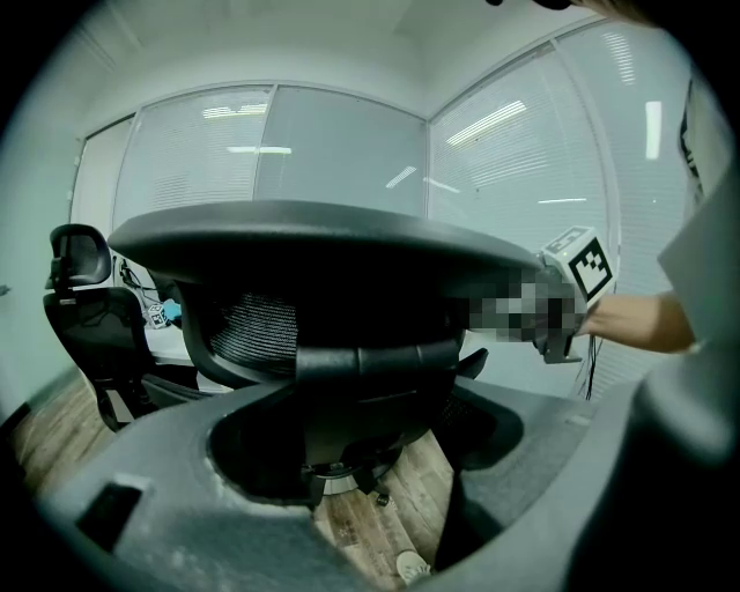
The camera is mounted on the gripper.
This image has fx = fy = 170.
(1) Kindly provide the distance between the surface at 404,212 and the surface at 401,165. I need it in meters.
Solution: 0.382 meters
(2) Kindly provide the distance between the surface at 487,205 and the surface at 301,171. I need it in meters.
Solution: 1.164 meters
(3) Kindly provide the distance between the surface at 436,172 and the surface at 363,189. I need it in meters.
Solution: 0.611 meters
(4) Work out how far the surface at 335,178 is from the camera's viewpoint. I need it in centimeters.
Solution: 104.8 centimeters
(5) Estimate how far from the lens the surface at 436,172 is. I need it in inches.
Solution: 46.3 inches
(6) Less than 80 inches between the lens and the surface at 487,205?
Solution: Yes
